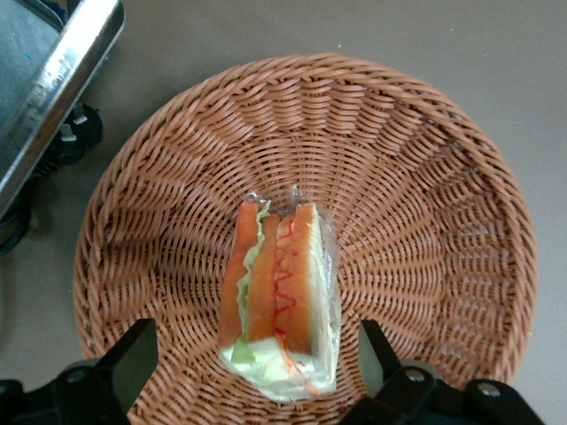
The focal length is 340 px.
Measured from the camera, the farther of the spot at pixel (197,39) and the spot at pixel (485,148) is the spot at pixel (197,39).
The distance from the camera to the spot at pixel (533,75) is 270 millimeters.
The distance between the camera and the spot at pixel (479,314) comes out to 241 millimeters.
